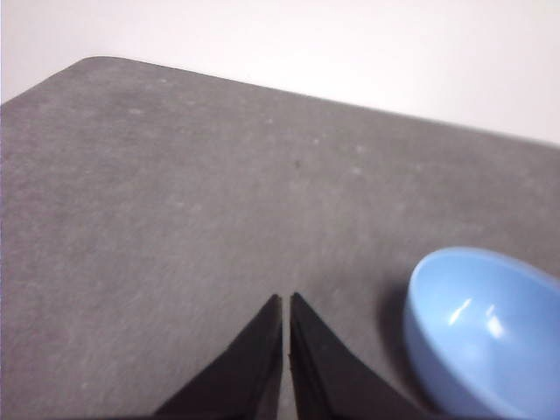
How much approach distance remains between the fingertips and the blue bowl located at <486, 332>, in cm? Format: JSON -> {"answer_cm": 14.2}
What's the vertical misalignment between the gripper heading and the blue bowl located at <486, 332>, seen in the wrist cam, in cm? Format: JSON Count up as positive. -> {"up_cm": -11.9}
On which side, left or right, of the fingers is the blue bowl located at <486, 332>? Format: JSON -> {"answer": "right"}
